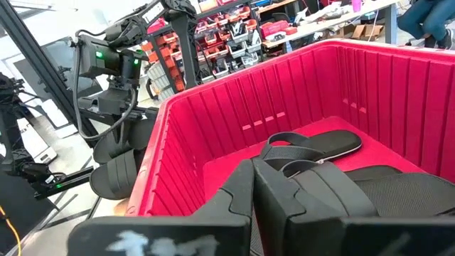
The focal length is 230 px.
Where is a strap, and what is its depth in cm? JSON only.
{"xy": [277, 155], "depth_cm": 49.3}
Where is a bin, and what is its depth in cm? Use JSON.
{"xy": [370, 89], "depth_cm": 45.3}
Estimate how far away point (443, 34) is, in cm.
241.8
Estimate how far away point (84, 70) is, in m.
0.45
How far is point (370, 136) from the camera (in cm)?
50.3
